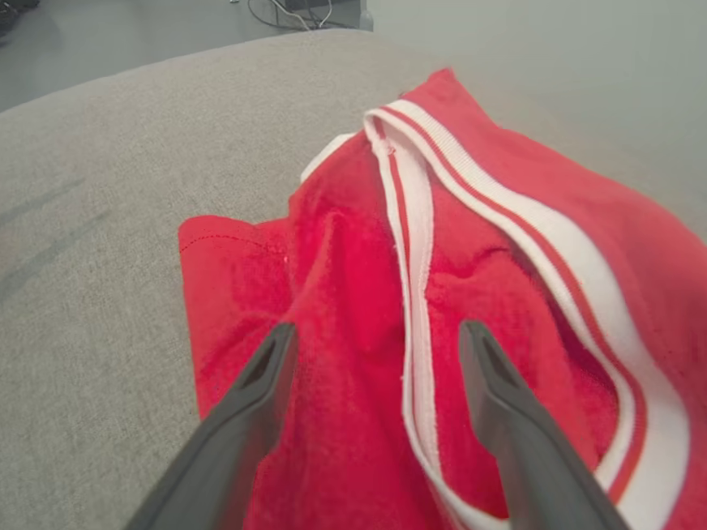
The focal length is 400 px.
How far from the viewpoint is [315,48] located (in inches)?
18.19

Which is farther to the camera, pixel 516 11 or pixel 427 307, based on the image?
pixel 516 11

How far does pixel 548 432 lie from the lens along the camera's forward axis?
0.069m

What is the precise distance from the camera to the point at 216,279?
0.593ft

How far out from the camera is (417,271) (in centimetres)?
13.4

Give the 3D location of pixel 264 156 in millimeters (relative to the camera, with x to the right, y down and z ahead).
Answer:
(-64, -78, 298)

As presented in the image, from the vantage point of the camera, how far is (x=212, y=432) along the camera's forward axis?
2.84 inches

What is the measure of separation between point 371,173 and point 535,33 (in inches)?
24.19

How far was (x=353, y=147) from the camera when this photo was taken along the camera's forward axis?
0.168 metres

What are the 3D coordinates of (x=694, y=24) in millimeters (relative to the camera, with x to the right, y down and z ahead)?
(388, -276, 445)

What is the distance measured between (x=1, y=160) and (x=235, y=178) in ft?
0.651

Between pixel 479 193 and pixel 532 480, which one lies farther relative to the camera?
pixel 479 193

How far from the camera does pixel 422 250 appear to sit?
0.139 meters

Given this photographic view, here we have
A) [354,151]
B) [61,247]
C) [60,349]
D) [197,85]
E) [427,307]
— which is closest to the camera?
[427,307]

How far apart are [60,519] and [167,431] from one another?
5.0 cm

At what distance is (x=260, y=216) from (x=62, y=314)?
0.118m

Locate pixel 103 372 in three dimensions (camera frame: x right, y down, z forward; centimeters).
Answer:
(-11.8, 5.1, 19.1)

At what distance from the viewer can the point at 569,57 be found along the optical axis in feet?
1.931

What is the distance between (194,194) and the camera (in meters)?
0.271

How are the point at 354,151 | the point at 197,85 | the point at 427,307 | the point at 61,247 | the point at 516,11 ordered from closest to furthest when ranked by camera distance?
the point at 427,307 < the point at 354,151 < the point at 61,247 < the point at 197,85 < the point at 516,11

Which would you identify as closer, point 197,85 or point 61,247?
point 61,247

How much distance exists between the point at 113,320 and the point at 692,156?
651 mm

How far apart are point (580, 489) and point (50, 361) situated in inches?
9.17
